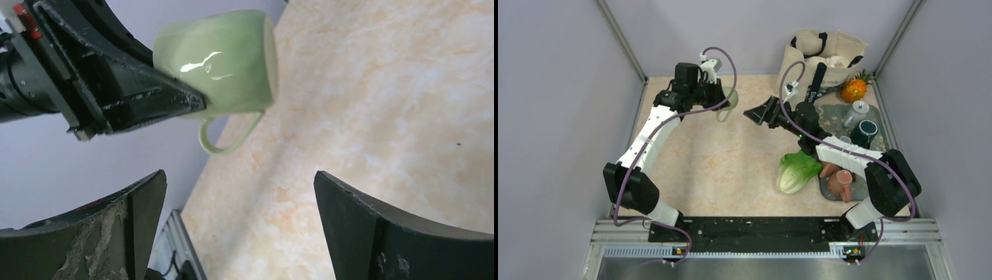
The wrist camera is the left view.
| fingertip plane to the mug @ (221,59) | 0.071 m |
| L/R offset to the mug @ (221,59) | 0.013 m to the left |
